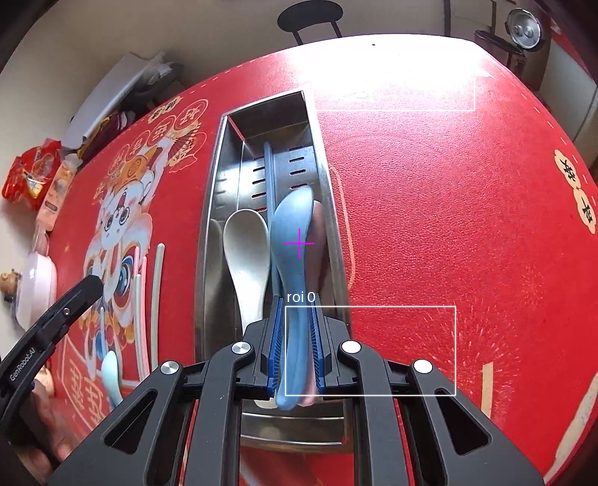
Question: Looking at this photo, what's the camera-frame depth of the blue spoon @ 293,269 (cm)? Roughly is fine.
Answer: Judging by eye, the blue spoon @ 293,269 is 13 centimeters from the camera.

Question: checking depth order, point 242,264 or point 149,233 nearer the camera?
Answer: When point 242,264 and point 149,233 are compared by distance to the camera, the closer is point 242,264.

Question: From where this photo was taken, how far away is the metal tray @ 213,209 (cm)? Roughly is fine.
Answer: Looking through the camera, the metal tray @ 213,209 is about 17 centimeters away.

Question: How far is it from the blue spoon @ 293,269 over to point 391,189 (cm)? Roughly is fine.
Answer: The vector from the blue spoon @ 293,269 to point 391,189 has a length of 11 centimeters.

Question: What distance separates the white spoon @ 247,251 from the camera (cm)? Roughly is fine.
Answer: The white spoon @ 247,251 sits 17 centimeters from the camera.

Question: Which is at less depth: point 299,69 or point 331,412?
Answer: The nearer to the camera, of point 299,69 and point 331,412, is point 331,412.

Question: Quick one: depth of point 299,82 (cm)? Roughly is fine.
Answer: Seen from the camera, point 299,82 lies at a depth of 26 centimeters.

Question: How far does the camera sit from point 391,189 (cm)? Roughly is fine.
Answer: Seen from the camera, point 391,189 lies at a depth of 17 centimeters.

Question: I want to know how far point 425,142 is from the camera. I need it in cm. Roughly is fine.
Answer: From the viewpoint of this photo, point 425,142 is 18 centimeters away.

